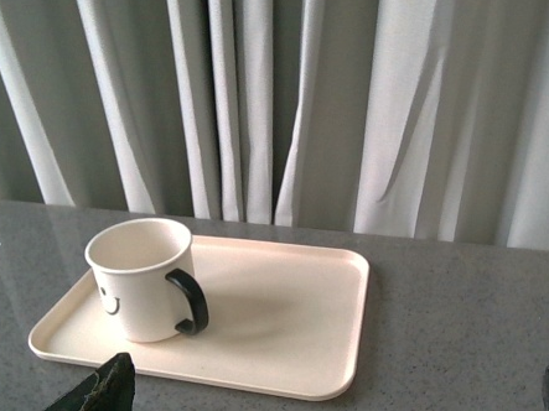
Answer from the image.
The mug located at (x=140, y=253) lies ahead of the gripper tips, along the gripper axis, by 35.0 centimetres.
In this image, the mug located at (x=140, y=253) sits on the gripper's left.
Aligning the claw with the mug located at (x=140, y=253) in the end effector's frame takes 16.6 centimetres to the left and 17.0 centimetres down.
